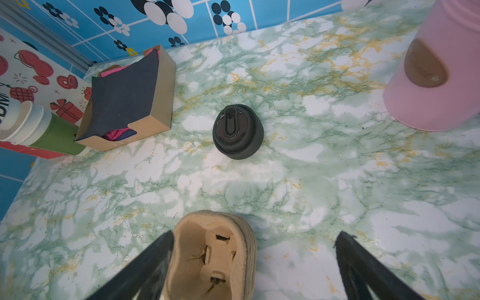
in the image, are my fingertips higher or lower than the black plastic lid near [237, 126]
lower
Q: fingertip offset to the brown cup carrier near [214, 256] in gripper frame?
1.9 inches to the left, 5.3 inches down and 3.0 inches forward
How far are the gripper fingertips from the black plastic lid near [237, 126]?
~8.0 inches
